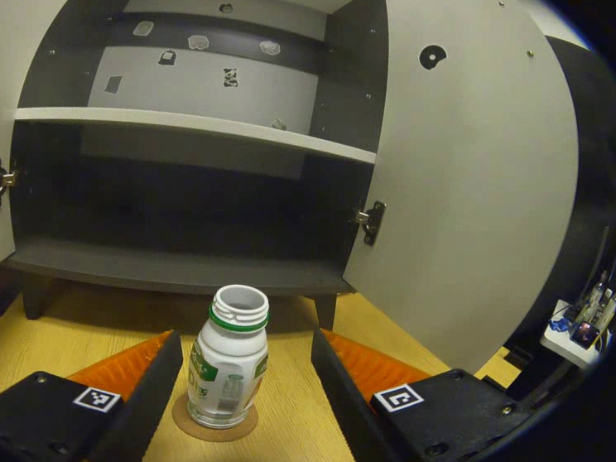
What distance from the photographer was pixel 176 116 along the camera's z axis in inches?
7.40

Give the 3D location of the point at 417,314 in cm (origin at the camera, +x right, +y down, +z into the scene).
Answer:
(12.5, 10.3, 26.2)

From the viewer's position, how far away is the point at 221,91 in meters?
0.427

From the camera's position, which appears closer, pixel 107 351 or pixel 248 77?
pixel 107 351

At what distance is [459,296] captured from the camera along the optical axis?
0.221 meters

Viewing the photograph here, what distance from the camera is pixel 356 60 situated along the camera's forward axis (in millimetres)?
370

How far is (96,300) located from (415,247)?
1.501ft

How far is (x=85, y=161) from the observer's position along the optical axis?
12.65 inches

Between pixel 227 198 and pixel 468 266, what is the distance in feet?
1.345

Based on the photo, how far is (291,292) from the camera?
0.320 metres

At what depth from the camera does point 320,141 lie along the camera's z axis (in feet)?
0.844

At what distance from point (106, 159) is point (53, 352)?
0.368 meters

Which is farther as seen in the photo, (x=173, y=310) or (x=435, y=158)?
(x=173, y=310)

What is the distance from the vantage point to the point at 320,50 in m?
0.462

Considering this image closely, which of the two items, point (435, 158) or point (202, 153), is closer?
point (435, 158)

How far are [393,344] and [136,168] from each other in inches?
23.58

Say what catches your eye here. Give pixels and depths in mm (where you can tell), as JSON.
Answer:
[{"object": "bottle", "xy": [227, 358]}, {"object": "table", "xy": [110, 330], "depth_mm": 270}, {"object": "open cabinet", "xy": [185, 265], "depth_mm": 292}]

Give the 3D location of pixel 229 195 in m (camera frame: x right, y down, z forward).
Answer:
(-0.144, -0.074, 0.471)
